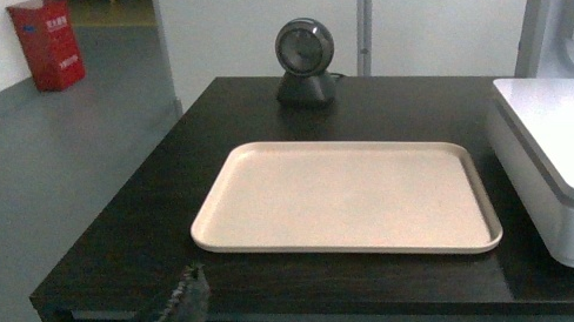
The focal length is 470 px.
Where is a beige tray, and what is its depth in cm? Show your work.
Position in the image: (405, 198)
Endpoints: (207, 196), (487, 198)
Size in the image = sqrt((487 - 207)^2 + (198 - 196)^2) = 280 px
True size: about 30.1 cm
Distance from the camera = focal length * true size / size in the image = 470 * 30.1 / 280 = 50.5 cm
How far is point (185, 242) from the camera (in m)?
0.463
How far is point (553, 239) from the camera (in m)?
0.399
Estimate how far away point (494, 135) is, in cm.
57.7
